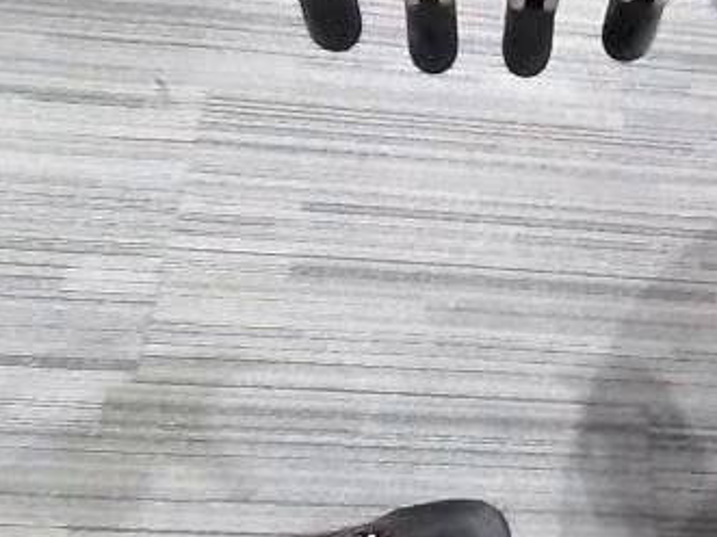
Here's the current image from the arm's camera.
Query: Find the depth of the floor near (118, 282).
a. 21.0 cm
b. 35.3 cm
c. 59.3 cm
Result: c
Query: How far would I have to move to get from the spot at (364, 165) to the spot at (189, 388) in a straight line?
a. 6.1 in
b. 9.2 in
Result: b
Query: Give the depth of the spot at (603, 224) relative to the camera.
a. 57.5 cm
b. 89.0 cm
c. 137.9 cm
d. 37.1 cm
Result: a
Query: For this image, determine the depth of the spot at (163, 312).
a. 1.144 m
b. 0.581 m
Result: b
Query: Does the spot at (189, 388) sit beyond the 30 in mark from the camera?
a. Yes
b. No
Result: b
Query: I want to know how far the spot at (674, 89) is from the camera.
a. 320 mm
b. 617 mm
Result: b
